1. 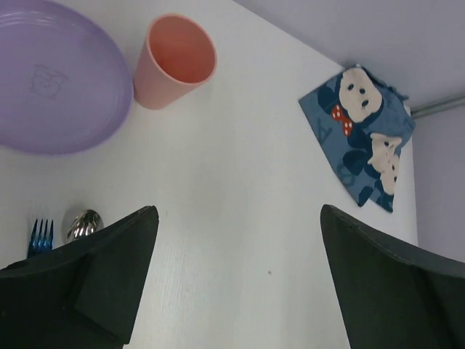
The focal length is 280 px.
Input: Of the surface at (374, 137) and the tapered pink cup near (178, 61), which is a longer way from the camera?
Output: The surface at (374, 137)
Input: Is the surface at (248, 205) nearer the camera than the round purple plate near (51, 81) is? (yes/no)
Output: No
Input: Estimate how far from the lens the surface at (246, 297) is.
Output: About 46.4 centimetres
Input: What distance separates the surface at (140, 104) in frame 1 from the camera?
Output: About 41.2 centimetres
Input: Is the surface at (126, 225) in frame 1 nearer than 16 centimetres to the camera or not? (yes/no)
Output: Yes
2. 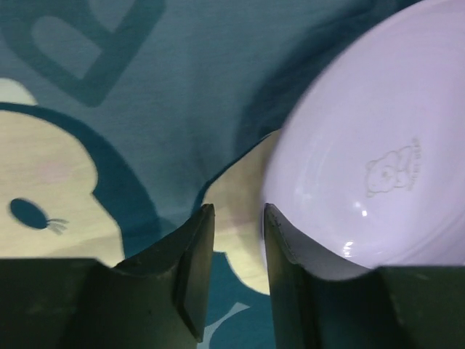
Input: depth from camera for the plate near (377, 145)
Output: About 16.7 centimetres
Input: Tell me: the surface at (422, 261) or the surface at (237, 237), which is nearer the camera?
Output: The surface at (237, 237)
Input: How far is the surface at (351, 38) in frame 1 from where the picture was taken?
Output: About 64.8 centimetres
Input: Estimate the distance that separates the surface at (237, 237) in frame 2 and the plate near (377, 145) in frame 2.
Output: About 10.0 centimetres
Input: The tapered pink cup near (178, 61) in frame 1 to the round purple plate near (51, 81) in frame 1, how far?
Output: About 16.3 centimetres
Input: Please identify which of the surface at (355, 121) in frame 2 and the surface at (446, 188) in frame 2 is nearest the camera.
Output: The surface at (355, 121) in frame 2
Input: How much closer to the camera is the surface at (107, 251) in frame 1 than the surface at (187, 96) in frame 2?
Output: 3.7 centimetres
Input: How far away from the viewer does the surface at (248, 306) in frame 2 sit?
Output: About 20.7 centimetres
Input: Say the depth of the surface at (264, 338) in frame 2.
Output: About 22.9 centimetres
